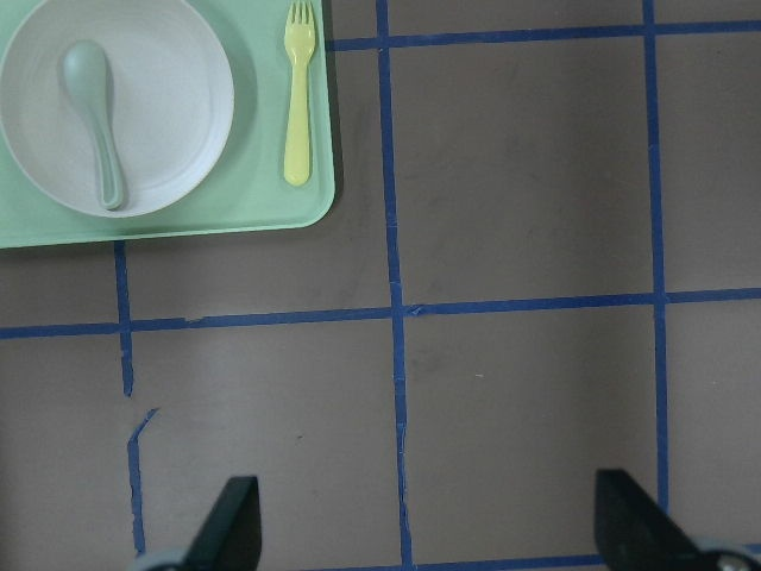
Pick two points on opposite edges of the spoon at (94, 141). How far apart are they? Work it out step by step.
Actual size ≈ 14.4 cm
Edges: (81, 40), (103, 208)
Apparent size = √((103 - 81)² + (208 - 40)²) = 169 px
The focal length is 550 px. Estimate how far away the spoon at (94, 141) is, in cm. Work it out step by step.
Depth = focal length · actual size / apparent size = 550 · 14.4 / 169 = 46.9 cm
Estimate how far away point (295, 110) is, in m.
0.477
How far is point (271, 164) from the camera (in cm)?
48.5
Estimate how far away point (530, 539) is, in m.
0.511
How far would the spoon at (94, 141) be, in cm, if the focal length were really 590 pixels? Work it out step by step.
Depth = focal length · actual size / apparent size = 590 · 14.4 / 169 = 50.3 cm
